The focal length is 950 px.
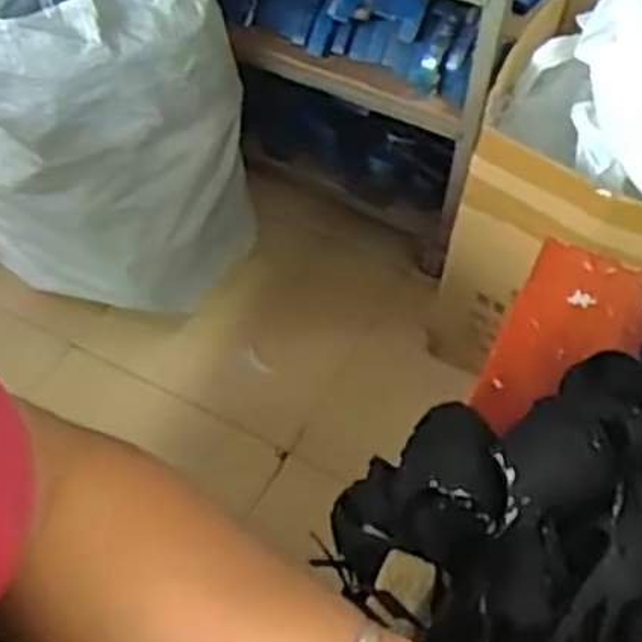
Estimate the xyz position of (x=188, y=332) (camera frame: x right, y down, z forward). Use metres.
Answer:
(-0.261, 0.022, 1.877)

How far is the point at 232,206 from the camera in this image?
1764 mm

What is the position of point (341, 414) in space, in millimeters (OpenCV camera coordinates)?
(37, 168, 1734)

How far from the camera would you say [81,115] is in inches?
62.91

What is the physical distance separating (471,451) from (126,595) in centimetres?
23.1

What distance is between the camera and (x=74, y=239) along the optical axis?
1695mm

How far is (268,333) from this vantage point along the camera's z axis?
1.827 m

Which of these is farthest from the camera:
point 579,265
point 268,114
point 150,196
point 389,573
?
point 268,114

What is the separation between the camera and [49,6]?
58.69 inches

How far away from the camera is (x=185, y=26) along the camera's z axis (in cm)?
159.9

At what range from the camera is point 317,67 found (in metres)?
1.733

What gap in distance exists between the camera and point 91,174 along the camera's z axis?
5.256ft

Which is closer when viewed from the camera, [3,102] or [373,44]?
[3,102]

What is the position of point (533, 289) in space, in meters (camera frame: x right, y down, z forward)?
(0.159, -0.023, 0.713)

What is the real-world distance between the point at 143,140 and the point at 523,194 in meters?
0.637

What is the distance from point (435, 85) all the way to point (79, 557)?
146.4 cm

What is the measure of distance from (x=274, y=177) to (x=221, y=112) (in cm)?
30.1

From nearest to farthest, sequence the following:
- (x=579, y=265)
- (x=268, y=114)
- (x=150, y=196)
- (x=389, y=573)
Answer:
(x=389, y=573)
(x=579, y=265)
(x=150, y=196)
(x=268, y=114)

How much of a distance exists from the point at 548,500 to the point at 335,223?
1.436 m

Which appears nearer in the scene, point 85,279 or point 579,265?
point 579,265

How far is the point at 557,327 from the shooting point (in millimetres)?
691

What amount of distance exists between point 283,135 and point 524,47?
1.718 ft

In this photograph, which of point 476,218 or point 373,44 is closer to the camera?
point 476,218
